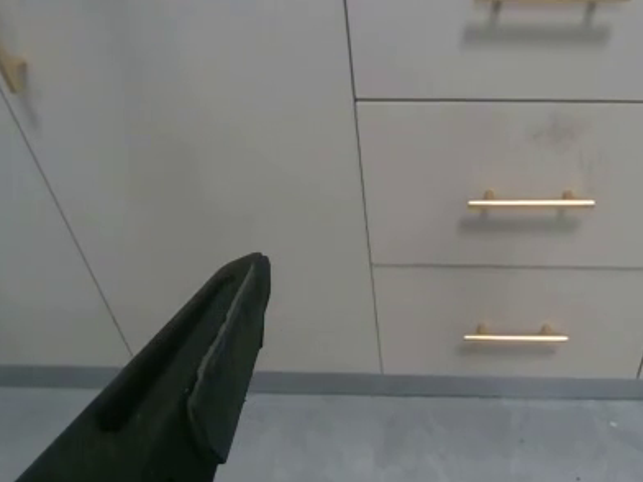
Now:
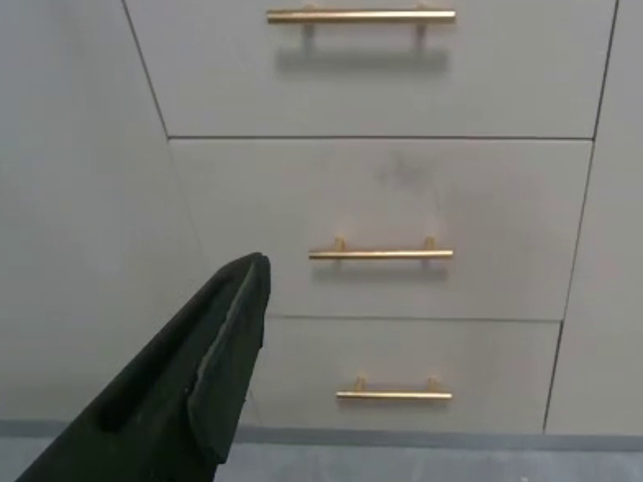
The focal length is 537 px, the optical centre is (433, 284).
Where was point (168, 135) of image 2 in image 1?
[355, 97]
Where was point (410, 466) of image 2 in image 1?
[508, 414]
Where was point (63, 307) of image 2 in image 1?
[222, 258]
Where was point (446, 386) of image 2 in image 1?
[560, 331]
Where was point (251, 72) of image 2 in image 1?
[441, 43]
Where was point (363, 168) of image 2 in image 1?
[522, 127]
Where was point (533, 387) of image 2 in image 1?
[637, 332]
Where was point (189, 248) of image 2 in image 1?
[352, 201]
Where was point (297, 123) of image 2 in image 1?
[472, 88]
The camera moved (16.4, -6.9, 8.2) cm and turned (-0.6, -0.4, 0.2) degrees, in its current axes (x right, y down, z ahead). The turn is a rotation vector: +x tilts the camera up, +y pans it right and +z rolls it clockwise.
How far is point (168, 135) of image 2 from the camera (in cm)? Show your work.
Same point in image 1: (355, 97)
Lens distortion: small
With the camera's turn undone = (355, 97) rotated by (0.6, 0.4, -0.2) degrees = (358, 91)
Parallax in x = 358 − 168 = 190 px
Pixels from centre = 358 − 433 = -75 px
Depth = (focal length × move right − pixels from centre × move ahead) ÷ parallax = (537 × 16.4 − (-75) × 8.2) ÷ 190 = (8806.8 − (-615)) ÷ 190 = 9421.8 ÷ 190 = 49.6 cm
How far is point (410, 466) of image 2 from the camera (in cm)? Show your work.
Same point in image 1: (508, 414)
Lens distortion: small
With the camera's turn undone = (508, 414) rotated by (0.6, 0.4, -0.2) degrees = (512, 408)
Parallax in x = 512 − 410 = 102 px
Pixels from centre = 512 − 433 = 79 px
Depth = (focal length × move right − pixels from centre × move ahead) ÷ parallax = (537 × 16.4 − 79 × 8.2) ÷ 102 = (8806.8 − 647.8) ÷ 102 = 8159 ÷ 102 = 80.0 cm
